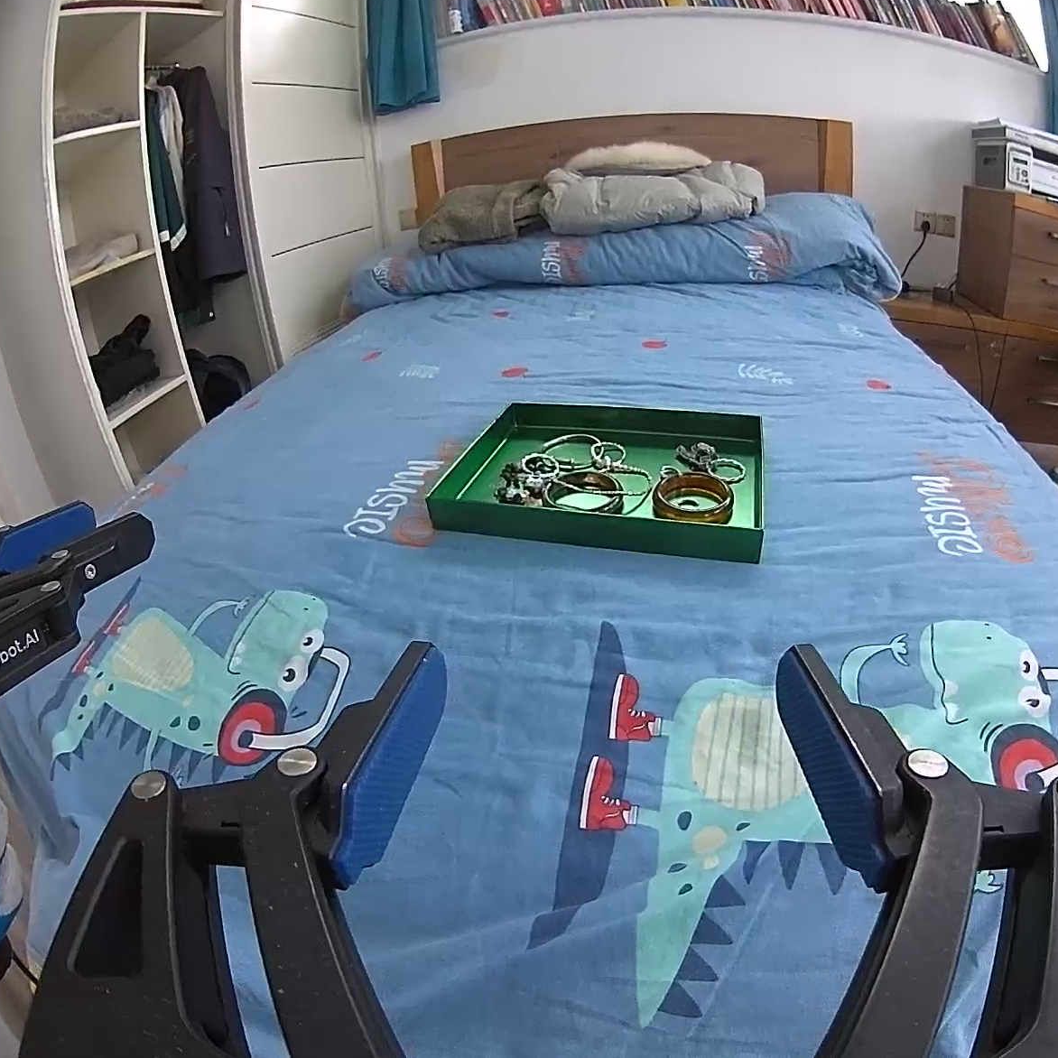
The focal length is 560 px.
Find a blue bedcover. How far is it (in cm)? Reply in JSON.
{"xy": [706, 926], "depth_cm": 22.1}
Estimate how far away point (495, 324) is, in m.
1.131
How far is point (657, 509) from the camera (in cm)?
50.1
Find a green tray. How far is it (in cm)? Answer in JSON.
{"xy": [460, 502], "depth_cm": 48.3}
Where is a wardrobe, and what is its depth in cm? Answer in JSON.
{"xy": [315, 156], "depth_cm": 144.5}
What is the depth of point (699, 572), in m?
0.437
